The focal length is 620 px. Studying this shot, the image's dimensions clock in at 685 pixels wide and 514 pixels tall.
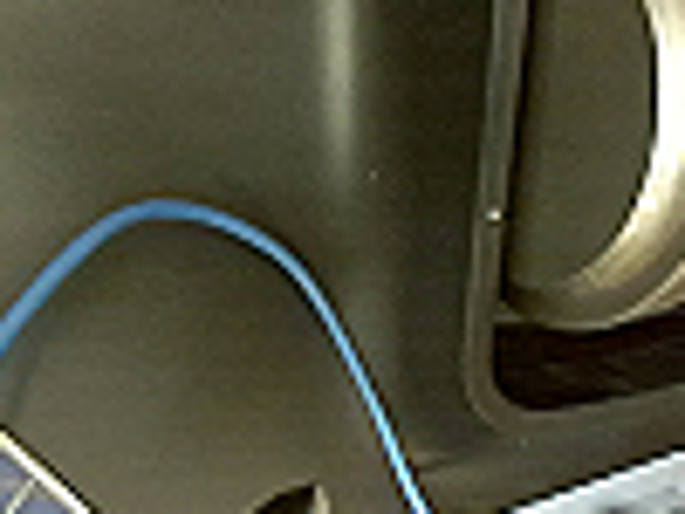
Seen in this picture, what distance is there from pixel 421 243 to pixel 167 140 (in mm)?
79

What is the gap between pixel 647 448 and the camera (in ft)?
0.89

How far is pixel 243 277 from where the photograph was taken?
0.18 meters

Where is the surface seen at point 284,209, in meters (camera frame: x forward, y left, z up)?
(0.188, 0.017, 0.014)

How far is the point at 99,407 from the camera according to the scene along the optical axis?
17.5 cm

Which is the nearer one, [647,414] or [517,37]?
[517,37]

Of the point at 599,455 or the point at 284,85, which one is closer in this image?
the point at 284,85

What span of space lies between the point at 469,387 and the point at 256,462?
0.235ft

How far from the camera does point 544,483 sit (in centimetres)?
24.6

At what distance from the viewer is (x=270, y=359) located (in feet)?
0.63

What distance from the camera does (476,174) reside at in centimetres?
17.4

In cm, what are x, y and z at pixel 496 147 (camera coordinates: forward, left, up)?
(17.0, -4.3, 3.1)

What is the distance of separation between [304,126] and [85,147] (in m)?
0.06

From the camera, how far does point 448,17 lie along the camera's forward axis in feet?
0.56

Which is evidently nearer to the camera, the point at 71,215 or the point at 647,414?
the point at 71,215

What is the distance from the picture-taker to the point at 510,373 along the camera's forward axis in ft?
0.75

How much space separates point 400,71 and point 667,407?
17.0 centimetres
